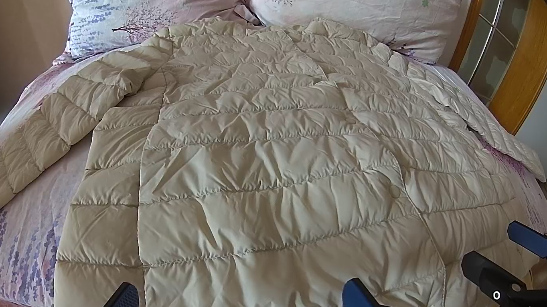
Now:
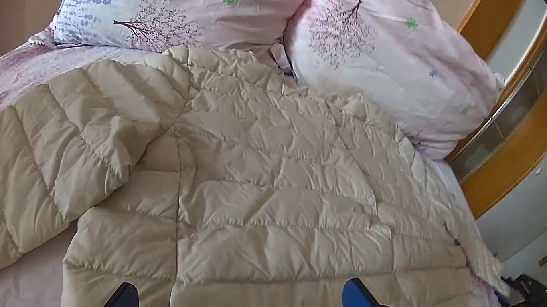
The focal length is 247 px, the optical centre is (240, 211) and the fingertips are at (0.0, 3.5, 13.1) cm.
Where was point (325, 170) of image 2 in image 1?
[276, 64]
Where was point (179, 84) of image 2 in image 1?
[165, 49]
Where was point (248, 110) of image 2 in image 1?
[215, 48]
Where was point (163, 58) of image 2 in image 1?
[151, 39]
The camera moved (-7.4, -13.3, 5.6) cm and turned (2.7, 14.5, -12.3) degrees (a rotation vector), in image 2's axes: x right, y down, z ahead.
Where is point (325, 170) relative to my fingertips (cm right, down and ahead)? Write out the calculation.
Same point in image 1: (276, 64)
Lens distortion: too large to triangulate
Estimated depth ~ 24.3 cm
Right of the camera ~ 8.8 cm
Down from the camera ~ -4.3 cm
From the fingertips = (right, down, depth) - fingertips = (8.8, -4.3, 24.3) - (0.0, 3.5, 13.1) = (8.8, -7.8, 11.2) cm
If I closed now, would that point be between the fingertips? no
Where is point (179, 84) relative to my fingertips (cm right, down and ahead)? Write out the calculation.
Same point in image 1: (165, 49)
Lens distortion: too large to triangulate
Estimated depth ~ 24.1 cm
Right of the camera ~ -6.8 cm
Down from the camera ~ -14.1 cm
From the fingertips = (right, down, depth) - fingertips = (-6.8, -14.1, 24.1) - (0.0, 3.5, 13.1) = (-6.8, -17.6, 11.0) cm
If I closed now, would that point be between the fingertips? no
